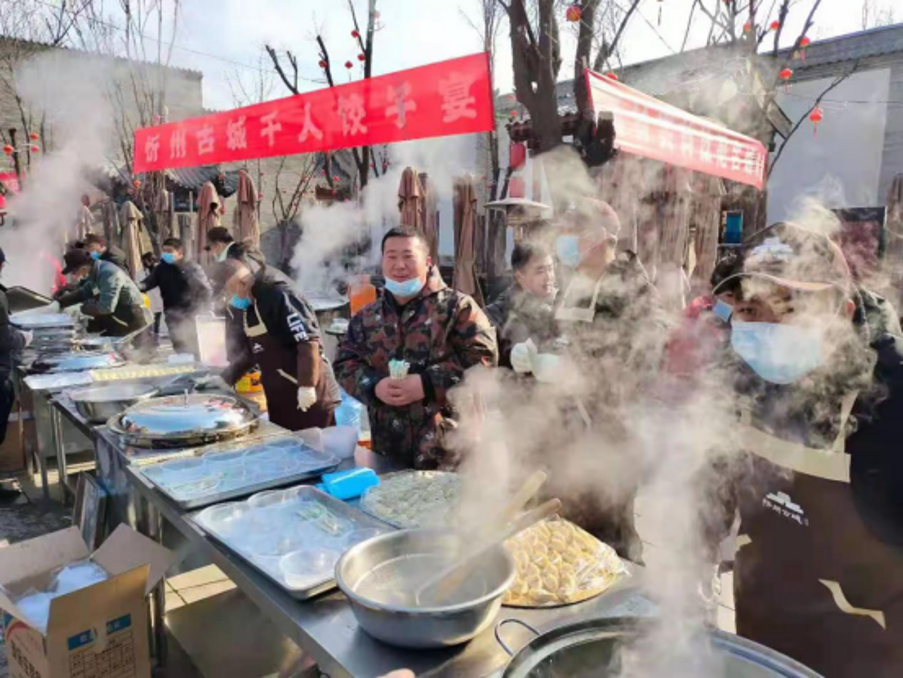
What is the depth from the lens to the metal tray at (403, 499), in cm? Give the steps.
Edge pixels: (359, 501), (458, 496)
True size across the line of sight ~ 36.3 cm
Size in pixels = sqrt((458 - 359)**2 + (501 - 496)**2) = 99 px
Focal length ~ 600 px
Depth = focal length * true size / size in pixels = 600 * 36.3 / 99 = 220.0 cm
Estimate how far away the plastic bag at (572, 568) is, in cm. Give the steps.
Edge pixels: (514, 567), (626, 568)
True size across the line of sight ~ 32.4 cm
Size in pixels = sqrt((626 - 514)**2 + (568 - 567)**2) = 112 px
Depth = focal length * true size / size in pixels = 600 * 32.4 / 112 = 173.6 cm
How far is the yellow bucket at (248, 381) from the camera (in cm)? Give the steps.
Edge pixels: (234, 386), (262, 386)
True size across the line of sight ~ 19.9 cm
Size in pixels = 262 - 234 = 28 px
Depth = focal length * true size / size in pixels = 600 * 19.9 / 28 = 426.4 cm
